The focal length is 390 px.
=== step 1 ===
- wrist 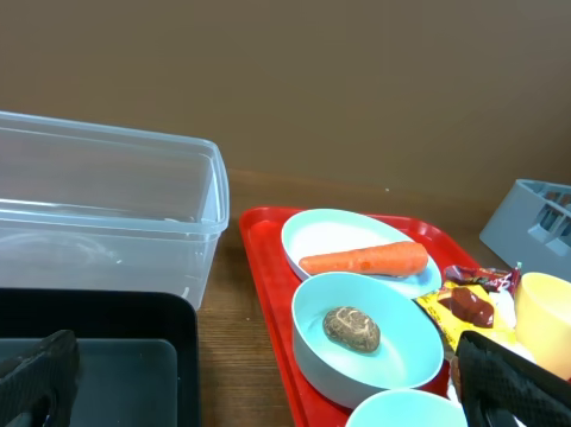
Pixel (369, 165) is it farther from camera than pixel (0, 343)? yes
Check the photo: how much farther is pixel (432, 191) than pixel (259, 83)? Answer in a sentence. The gap is 15.6 centimeters.
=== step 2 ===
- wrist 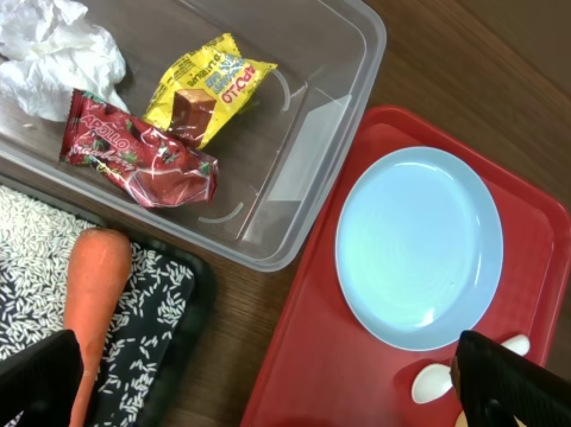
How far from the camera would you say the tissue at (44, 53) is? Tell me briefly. Close to 23.5 centimeters.
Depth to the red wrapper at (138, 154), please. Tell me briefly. Looks like 26.0 centimeters.
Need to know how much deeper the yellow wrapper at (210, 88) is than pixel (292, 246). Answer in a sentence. It's 4.7 centimeters deeper.
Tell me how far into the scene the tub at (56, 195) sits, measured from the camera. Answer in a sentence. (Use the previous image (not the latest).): The tub at (56, 195) sits about 41.2 centimeters away.
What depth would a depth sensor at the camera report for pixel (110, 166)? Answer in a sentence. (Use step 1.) It's 41.1 centimeters away.
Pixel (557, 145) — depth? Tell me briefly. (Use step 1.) Close to 71.9 centimeters.
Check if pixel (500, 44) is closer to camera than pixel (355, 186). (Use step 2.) no
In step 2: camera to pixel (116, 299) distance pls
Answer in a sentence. It's 25.5 centimeters away.
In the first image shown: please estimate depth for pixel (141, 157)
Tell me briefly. Estimated at 41.2 centimeters.
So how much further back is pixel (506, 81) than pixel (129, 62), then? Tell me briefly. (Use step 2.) Around 14.0 centimeters, I think.
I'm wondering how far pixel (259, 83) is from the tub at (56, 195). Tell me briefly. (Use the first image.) Close to 31.2 centimeters.
